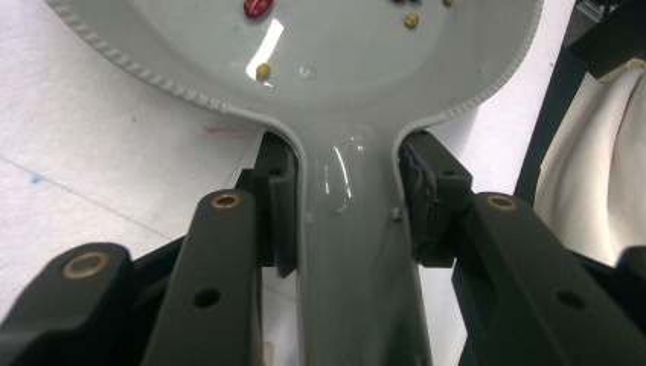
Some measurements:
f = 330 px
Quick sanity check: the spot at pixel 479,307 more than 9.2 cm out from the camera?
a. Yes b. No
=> b
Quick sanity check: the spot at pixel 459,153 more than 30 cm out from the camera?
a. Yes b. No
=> b
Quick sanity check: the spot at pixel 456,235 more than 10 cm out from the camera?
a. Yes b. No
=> b
